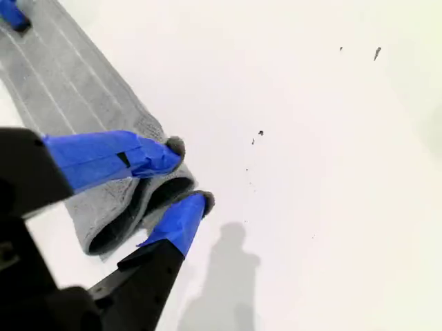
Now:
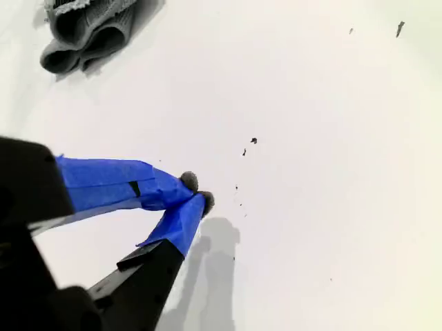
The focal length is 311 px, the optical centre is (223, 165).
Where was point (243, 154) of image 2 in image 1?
[251, 143]
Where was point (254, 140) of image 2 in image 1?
[261, 132]
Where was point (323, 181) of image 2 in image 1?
[312, 168]
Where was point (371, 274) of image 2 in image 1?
[339, 233]
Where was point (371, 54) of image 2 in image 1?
[354, 72]
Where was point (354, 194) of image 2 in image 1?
[333, 179]
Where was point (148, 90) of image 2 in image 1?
[165, 76]
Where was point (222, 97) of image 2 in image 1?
[234, 92]
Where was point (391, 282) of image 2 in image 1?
[352, 238]
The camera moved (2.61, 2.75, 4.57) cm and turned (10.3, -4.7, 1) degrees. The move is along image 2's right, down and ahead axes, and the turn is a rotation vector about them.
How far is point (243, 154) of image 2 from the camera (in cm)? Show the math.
Same point in image 1: (251, 143)
Lens distortion: small
With the camera's turn undone = (251, 143) rotated by (-10.3, 4.7, -1) degrees = (277, 198)
Parallax in y = 198 - 154 = 44 px
Pixels from centre = 198 - 165 = 33 px
Depth = (focal length * move down - pixels from centre * move ahead) / parallax = (311 * 2.75 - 33 * 4.57) / 44 = (855.25 - 150.81) / 44 = 704.44 / 44 = 16.0 cm
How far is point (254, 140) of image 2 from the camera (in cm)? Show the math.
Same point in image 1: (261, 132)
Lens distortion: small
With the camera's turn undone = (261, 132) rotated by (-10.3, 4.7, -1) degrees = (287, 187)
Parallax in y = 187 - 140 = 47 px
Pixels from centre = 187 - 165 = 22 px
Depth = (focal length * move down - pixels from centre * move ahead) / parallax = (311 * 2.75 - 22 * 4.57) / 47 = (855.25 - 100.54) / 47 = 754.71 / 47 = 16.1 cm
